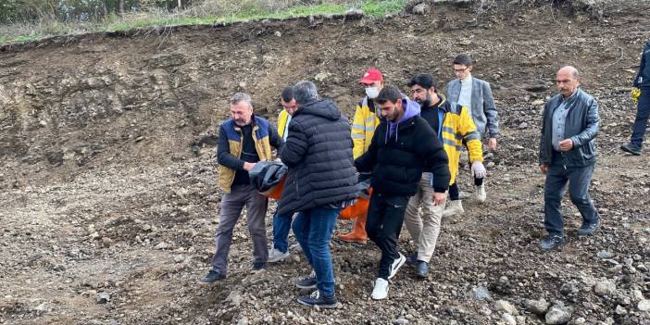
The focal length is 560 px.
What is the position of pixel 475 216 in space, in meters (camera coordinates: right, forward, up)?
(1.57, 5.80, -0.56)

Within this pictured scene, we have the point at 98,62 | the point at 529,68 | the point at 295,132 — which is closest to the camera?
the point at 295,132

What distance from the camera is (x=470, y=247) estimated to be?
5125mm

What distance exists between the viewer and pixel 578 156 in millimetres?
4645

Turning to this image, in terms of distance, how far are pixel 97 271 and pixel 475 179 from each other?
4.00 m

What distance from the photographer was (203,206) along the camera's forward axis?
23.2 ft

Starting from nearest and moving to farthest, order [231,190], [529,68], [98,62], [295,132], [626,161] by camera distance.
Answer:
1. [295,132]
2. [231,190]
3. [626,161]
4. [529,68]
5. [98,62]

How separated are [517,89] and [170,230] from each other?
5830mm

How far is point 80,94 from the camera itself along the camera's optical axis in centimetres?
1099

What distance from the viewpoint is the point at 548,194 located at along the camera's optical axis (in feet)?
16.2

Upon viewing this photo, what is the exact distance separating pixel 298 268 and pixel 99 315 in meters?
1.70

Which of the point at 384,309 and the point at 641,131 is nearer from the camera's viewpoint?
the point at 384,309

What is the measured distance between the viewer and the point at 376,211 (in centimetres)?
421

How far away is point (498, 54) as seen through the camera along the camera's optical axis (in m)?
9.68

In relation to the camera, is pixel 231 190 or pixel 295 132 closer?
pixel 295 132

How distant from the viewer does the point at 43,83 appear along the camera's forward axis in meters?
11.2

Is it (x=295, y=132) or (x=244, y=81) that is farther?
(x=244, y=81)

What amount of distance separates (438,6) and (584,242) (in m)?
6.99

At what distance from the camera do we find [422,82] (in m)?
4.42

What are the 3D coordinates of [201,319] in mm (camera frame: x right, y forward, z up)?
(-941, 4234, -1199)

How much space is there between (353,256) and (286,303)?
98cm

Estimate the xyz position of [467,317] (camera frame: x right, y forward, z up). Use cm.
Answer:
(104, 408, -114)

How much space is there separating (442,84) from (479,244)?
4693mm
